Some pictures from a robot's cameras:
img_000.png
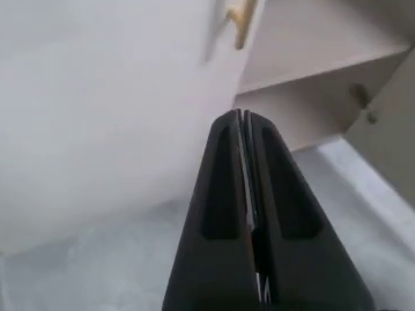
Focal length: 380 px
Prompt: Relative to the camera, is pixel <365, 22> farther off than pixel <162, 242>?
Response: no

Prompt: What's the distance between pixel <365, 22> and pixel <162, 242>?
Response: approx 55.4 centimetres

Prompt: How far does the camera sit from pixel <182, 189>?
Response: That's 76.0 centimetres.

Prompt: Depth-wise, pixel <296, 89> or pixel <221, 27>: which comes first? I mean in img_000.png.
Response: It looks like pixel <221, 27> is nearer.

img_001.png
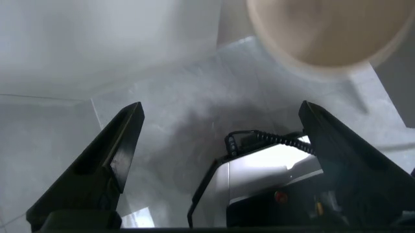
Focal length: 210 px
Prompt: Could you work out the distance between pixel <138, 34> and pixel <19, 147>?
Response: approx 35.3 centimetres

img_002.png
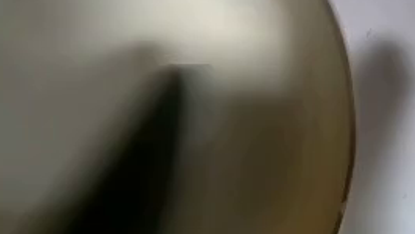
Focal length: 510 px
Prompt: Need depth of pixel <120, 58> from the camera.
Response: Approximately 19.4 centimetres.

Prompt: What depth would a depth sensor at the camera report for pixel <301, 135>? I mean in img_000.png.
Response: 85.9 centimetres.

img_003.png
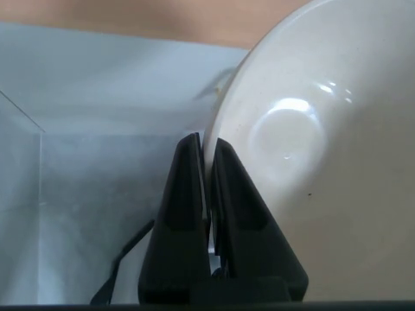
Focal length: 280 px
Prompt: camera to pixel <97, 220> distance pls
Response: Roughly 86.7 centimetres from the viewpoint.

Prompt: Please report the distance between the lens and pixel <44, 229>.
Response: About 81.2 centimetres from the camera.

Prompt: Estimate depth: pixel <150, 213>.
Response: The camera is 92.5 centimetres from pixel <150, 213>.

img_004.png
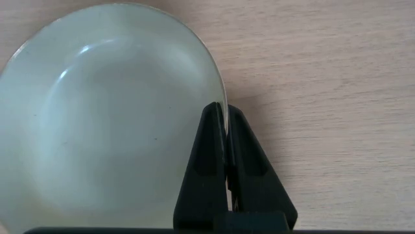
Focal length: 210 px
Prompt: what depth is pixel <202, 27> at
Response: Approximately 15.1 centimetres.

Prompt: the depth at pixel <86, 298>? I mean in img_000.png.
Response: That's 67.9 centimetres.

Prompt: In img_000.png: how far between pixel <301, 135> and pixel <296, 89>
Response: roughly 11.6 centimetres

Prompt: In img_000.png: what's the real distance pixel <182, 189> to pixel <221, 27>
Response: Somewhere around 43.7 centimetres.

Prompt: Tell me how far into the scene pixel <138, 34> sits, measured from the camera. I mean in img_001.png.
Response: Depth: 32.5 centimetres.

